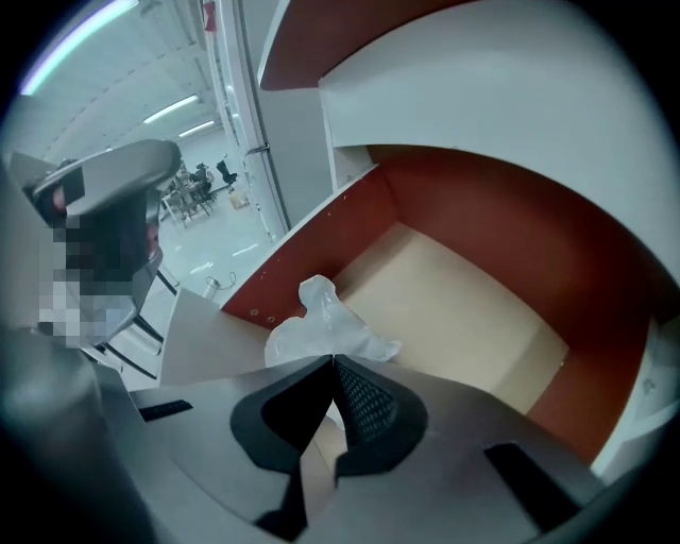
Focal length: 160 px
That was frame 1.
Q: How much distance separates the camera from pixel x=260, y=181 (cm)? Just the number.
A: 41.2
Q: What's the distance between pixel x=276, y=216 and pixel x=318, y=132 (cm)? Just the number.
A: 29.9
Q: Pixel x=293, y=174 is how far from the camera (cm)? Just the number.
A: 44.4
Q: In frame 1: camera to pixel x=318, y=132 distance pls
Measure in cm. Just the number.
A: 39.3
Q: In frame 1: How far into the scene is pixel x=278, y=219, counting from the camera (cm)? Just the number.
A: 50.1
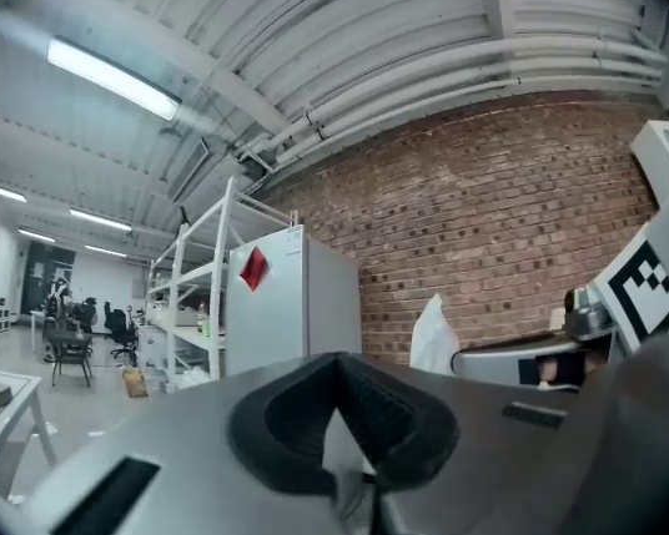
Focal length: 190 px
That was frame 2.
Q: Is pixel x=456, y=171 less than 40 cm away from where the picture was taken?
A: No.
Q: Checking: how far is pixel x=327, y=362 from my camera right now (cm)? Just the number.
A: 9.5
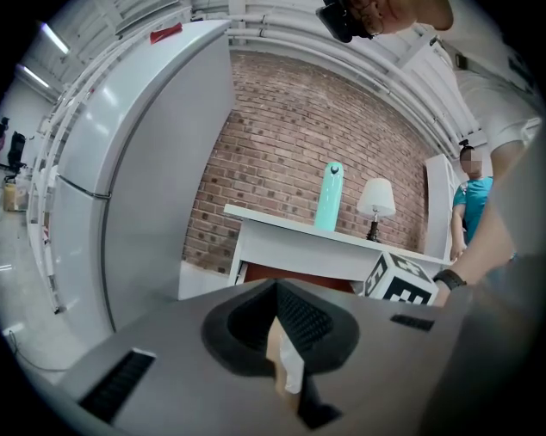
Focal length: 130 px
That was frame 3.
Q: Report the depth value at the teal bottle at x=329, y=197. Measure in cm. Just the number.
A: 35.9
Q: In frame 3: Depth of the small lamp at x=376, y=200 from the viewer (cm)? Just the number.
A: 52.9
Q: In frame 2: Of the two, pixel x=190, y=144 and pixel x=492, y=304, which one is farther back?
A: pixel x=190, y=144
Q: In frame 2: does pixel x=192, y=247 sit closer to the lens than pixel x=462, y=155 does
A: No.
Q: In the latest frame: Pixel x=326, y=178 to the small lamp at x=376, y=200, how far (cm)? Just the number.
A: 37.6
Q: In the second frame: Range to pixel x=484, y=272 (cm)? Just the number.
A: 82.0
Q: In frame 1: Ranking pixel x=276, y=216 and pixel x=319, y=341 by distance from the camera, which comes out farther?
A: pixel x=276, y=216
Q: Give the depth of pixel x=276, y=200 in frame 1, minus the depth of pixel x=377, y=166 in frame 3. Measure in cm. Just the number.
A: -41.6
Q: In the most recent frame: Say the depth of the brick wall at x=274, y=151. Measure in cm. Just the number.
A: 79.2
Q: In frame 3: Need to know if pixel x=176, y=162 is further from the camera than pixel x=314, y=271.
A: Yes.
